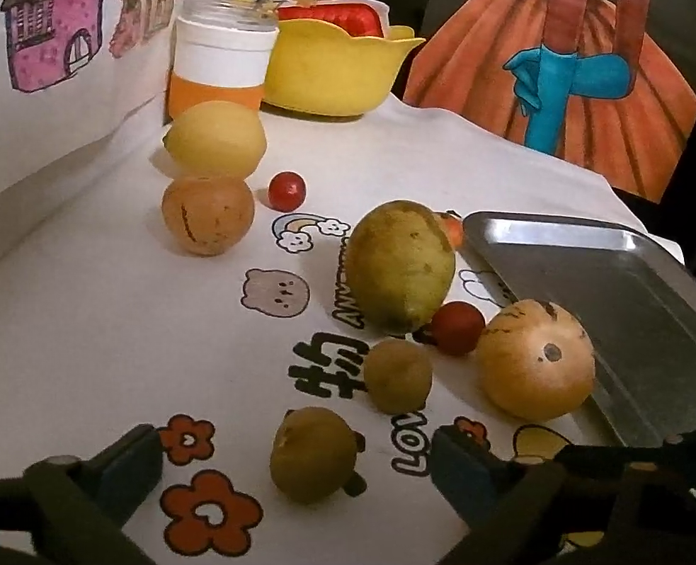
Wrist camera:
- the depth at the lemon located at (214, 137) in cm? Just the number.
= 30.5
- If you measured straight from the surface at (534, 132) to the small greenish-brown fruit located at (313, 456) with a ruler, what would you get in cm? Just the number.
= 90.9
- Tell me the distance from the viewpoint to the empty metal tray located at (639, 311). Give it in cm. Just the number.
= 32.9
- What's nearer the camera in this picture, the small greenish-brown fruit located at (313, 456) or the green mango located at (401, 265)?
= small greenish-brown fruit
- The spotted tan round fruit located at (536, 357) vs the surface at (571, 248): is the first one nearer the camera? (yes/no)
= yes
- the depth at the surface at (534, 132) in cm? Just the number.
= 91.4
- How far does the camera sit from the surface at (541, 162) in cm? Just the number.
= 60.6
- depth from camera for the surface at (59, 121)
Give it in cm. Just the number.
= 22.7
